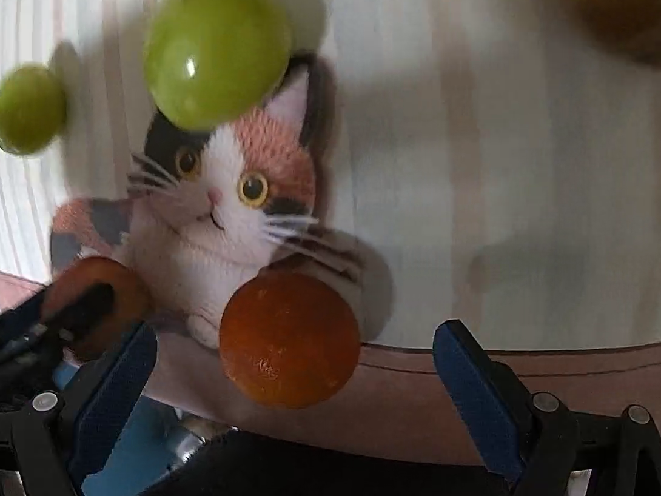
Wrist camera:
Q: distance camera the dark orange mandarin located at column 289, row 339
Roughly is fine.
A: ~0.12 m
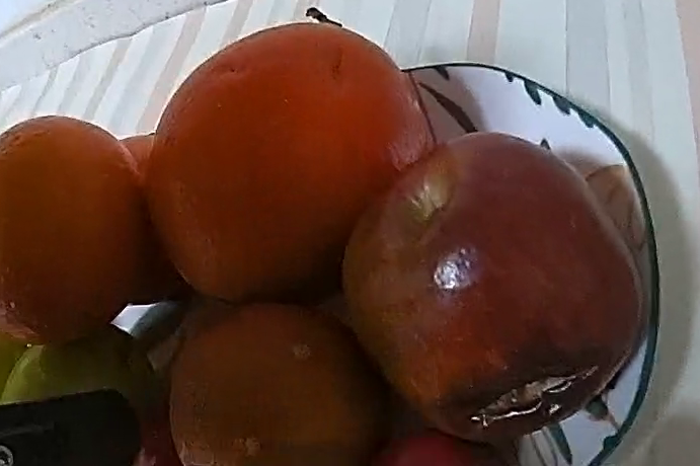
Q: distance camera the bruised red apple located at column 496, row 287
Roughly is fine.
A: ~0.12 m
